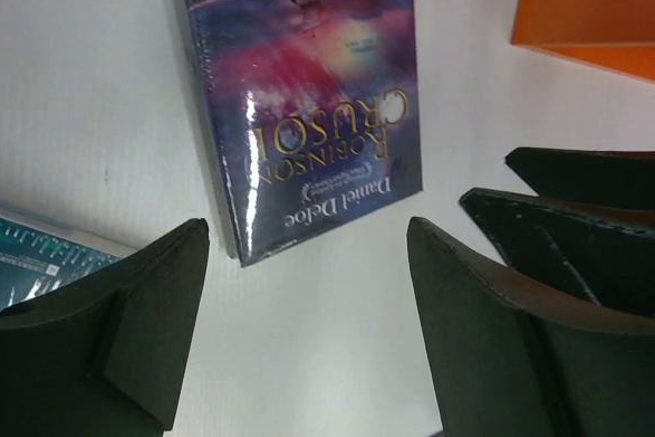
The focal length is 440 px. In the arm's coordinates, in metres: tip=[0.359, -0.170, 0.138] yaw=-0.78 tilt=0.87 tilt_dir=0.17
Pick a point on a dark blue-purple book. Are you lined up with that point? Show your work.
Dark blue-purple book: pixel (298, 73)
Going straight down, the gripper lands at: (191, 174)
Offset right in the picture: about 0.058 m
Offset up in the picture: about 0.054 m
Picture right, in the arm's axes = (cos(yaw), sin(yaw)) = (cos(-0.78), sin(-0.78)) = (0.711, -0.703)
Picture up, in the arm's axes = (-sin(yaw), cos(yaw)) = (0.703, 0.711)
Move = offset right * picture right + offset up * picture up = 0.058 * (0.711, -0.703) + 0.054 * (0.703, 0.711) = (0.079, -0.002) m
New position = tip + move = (0.359, -0.170) + (0.079, -0.002) = (0.438, -0.172) m
Distance to move = sqrt(0.079^2 + (-0.002)^2) = 0.079 m
Lined up (within 0.02 m)? 0.079 >= 0.02, so no
